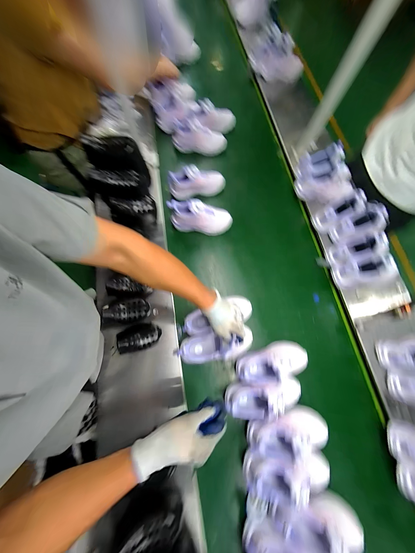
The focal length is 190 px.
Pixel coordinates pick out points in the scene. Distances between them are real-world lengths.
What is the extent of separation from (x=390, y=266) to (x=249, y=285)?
44.4 centimetres

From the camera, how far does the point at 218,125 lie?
2.817 ft

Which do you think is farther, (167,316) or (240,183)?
(240,183)

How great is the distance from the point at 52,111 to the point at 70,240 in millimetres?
891

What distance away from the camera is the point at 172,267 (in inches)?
13.97

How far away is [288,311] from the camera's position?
2.556ft

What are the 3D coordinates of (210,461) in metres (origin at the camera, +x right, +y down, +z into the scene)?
(0.007, 0.537, 0.554)

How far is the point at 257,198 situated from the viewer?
0.893 metres

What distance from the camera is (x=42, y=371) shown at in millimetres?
237

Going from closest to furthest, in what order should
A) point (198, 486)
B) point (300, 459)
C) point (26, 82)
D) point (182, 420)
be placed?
1. point (182, 420)
2. point (300, 459)
3. point (198, 486)
4. point (26, 82)

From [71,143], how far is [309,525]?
1487 mm

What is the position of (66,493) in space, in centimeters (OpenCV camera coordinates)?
(-20.4, 31.5, 27.7)

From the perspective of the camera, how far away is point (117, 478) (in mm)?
294

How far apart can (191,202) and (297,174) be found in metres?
0.462

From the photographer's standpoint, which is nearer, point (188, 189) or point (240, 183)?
point (188, 189)

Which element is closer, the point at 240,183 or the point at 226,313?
the point at 226,313

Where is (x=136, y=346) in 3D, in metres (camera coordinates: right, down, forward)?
(-0.197, 0.193, 0.528)

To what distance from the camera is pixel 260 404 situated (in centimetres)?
52.4

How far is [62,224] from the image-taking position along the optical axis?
0.747 feet

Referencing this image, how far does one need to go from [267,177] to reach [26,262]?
91.2cm

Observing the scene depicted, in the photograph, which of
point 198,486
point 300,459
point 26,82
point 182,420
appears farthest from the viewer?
point 26,82

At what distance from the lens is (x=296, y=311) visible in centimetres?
76.9

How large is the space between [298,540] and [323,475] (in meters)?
0.140
